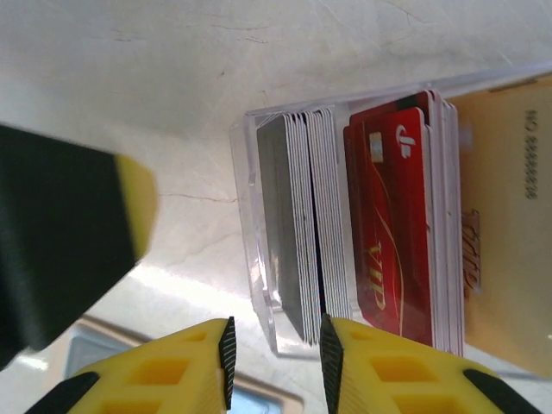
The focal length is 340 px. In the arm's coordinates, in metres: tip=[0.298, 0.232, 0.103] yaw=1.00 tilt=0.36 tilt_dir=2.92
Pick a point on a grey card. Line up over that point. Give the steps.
Grey card: pixel (280, 223)
Spot straight below the gripper: (289, 289)
Error right in the picture ≈ -0.004 m
Error up in the picture ≈ 0.023 m
Picture right, in the arm's axes = (cos(yaw), sin(yaw)) = (cos(1.00), sin(1.00)) = (0.540, 0.841)
Picture up, in the arm's axes = (-sin(yaw), cos(yaw)) = (-0.841, 0.540)
Move = error right · picture right + error up · picture up = -0.004 · (0.540, 0.841) + 0.023 · (-0.841, 0.540) = (-0.022, 0.009) m
Goal = tip + move = (0.298, 0.232) + (-0.022, 0.009) = (0.276, 0.241) m
Distance to move = √((-0.022)² + 0.009²) = 0.024 m
Lined up already (within 0.02 m)? 0.024 ≥ 0.02, so no
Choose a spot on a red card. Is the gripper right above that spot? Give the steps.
Red card: pixel (388, 251)
Spot straight below the gripper: (289, 289)
Error right in the picture ≈ 0.037 m
Error up in the picture ≈ 0.014 m
Picture right, in the arm's axes = (cos(yaw), sin(yaw)) = (cos(1.00), sin(1.00)) = (0.540, 0.841)
Picture up, in the arm's axes = (-sin(yaw), cos(yaw)) = (-0.841, 0.540)
Move = error right · picture right + error up · picture up = 0.037 · (0.540, 0.841) + 0.014 · (-0.841, 0.540) = (0.008, 0.039) m
Goal = tip + move = (0.298, 0.232) + (0.008, 0.039) = (0.306, 0.271) m
Distance to move = √(0.008² + 0.039²) = 0.040 m
Lined up (within 0.02 m)? 0.040 ≥ 0.02, so no
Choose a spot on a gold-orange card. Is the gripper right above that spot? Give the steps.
Gold-orange card: pixel (510, 216)
Spot straight below the gripper: (289, 289)
Error right in the picture ≈ 0.070 m
Error up in the picture ≈ 0.030 m
Picture right, in the arm's axes = (cos(yaw), sin(yaw)) = (cos(1.00), sin(1.00)) = (0.540, 0.841)
Picture up, in the arm's axes = (-sin(yaw), cos(yaw)) = (-0.841, 0.540)
Move = error right · picture right + error up · picture up = 0.070 · (0.540, 0.841) + 0.030 · (-0.841, 0.540) = (0.013, 0.075) m
Goal = tip + move = (0.298, 0.232) + (0.013, 0.075) = (0.311, 0.307) m
Distance to move = √(0.013² + 0.075²) = 0.076 m
Lined up (within 0.02 m)? 0.076 ≥ 0.02, so no
